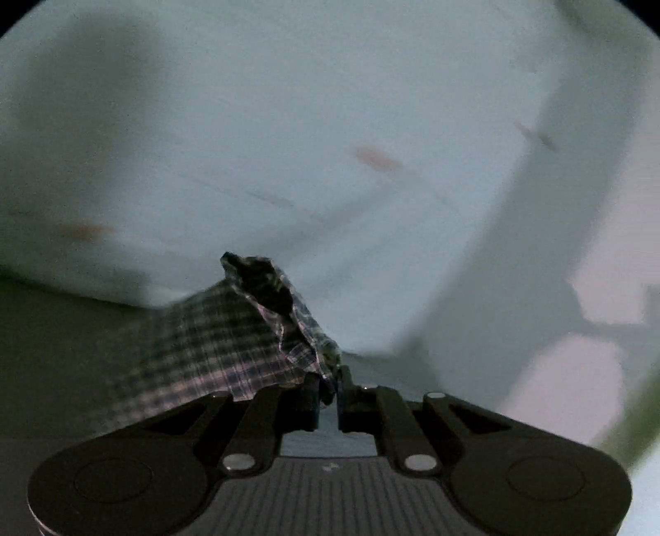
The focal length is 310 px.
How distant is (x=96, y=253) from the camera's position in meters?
0.32

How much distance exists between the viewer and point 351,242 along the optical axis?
1.681ft

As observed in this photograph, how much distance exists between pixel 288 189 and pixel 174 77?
0.22 m

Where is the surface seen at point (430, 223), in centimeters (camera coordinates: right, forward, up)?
(19.1, 57.0, 14.8)

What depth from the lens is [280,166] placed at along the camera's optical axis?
381mm

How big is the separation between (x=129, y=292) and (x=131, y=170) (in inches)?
7.15

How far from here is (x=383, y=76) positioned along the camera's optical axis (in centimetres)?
35.4

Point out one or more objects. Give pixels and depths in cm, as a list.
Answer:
- pale sheet (314, 136): 37.4 cm

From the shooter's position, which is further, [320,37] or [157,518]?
[320,37]

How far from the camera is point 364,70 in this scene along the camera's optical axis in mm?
340

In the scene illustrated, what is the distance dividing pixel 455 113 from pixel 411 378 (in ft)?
2.32

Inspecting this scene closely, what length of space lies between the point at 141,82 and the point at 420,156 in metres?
0.43

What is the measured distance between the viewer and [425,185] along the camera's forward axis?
0.50 meters

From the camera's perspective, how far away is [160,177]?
12.47 inches

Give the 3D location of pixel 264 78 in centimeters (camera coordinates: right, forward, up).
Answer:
(-8.2, 30.1, 27.0)

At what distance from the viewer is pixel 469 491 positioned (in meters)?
0.05

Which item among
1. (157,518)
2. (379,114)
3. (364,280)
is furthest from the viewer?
(364,280)

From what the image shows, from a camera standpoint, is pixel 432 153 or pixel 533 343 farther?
pixel 533 343
